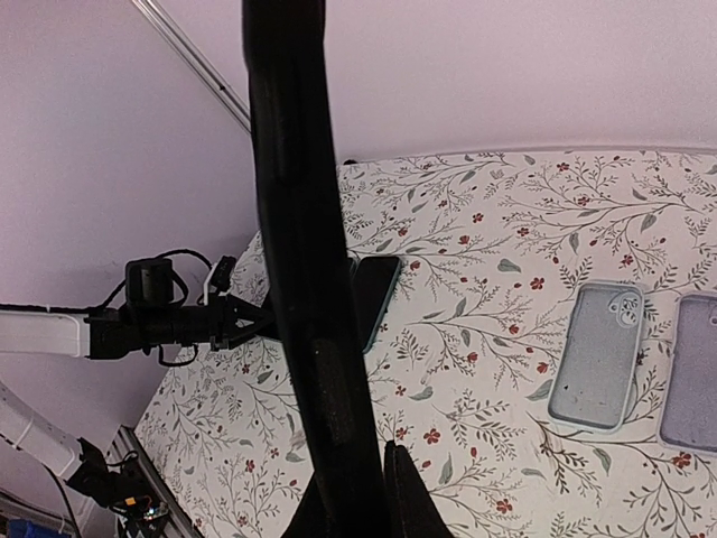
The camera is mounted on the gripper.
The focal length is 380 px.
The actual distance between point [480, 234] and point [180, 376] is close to 0.58 meters.
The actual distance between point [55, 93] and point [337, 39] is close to 0.54 meters.
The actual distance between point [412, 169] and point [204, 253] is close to 0.49 meters.
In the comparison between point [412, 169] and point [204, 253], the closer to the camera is point [412, 169].
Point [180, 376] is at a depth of 0.65 meters.
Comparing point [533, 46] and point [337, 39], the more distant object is point [337, 39].
